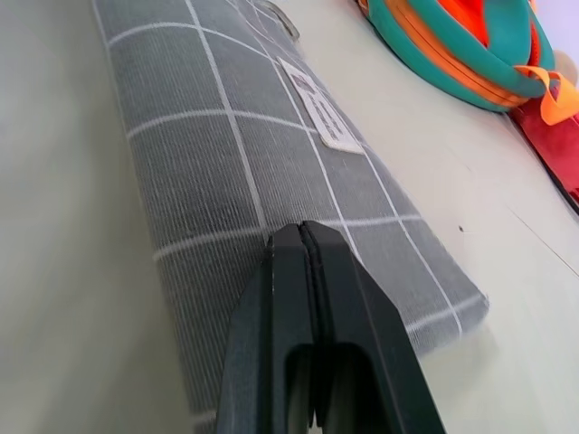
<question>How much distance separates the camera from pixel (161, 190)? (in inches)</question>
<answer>About 4 in</answer>
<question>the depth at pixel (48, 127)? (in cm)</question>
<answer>About 12 cm</answer>
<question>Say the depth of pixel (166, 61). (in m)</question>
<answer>About 0.11 m</answer>
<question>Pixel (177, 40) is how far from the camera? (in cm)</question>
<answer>About 12 cm</answer>
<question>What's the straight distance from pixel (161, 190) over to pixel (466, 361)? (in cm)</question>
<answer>About 12 cm</answer>
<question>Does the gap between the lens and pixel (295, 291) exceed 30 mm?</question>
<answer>Yes</answer>
